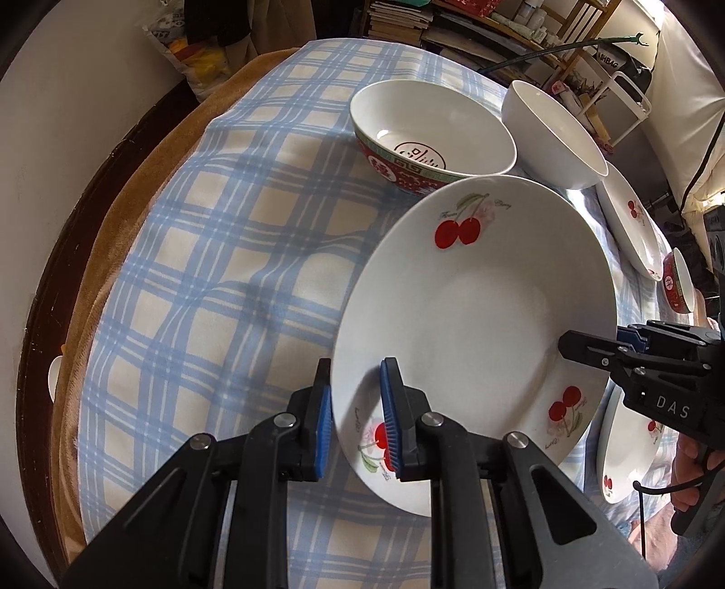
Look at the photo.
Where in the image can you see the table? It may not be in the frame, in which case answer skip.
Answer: (204, 272)
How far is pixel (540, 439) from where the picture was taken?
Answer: 133 mm
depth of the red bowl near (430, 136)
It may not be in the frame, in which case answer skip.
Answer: 197 mm
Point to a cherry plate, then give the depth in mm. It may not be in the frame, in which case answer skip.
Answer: (476, 317), 139 mm
